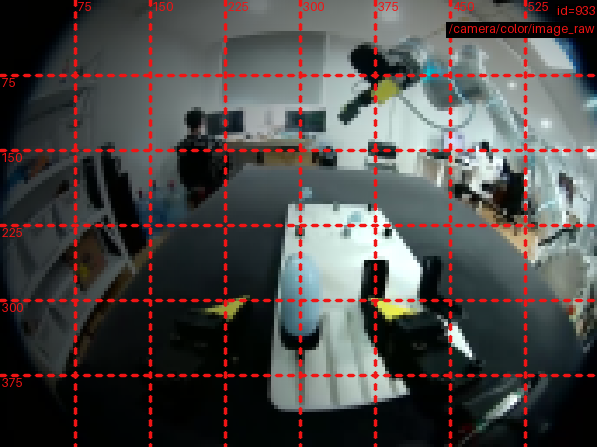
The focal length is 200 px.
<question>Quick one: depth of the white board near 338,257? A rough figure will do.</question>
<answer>approx. 0.22 metres</answer>
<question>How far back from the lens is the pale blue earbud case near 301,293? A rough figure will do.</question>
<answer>approx. 0.11 metres</answer>
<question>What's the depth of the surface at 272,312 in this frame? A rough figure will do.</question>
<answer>approx. 0.16 metres</answer>
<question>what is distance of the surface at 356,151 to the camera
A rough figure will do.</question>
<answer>approx. 2.66 metres</answer>
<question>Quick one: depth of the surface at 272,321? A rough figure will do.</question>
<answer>approx. 0.15 metres</answer>
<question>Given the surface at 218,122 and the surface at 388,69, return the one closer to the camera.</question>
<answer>the surface at 388,69</answer>
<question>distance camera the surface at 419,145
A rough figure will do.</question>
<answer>approx. 2.40 metres</answer>
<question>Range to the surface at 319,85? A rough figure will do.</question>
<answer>approx. 2.22 metres</answer>
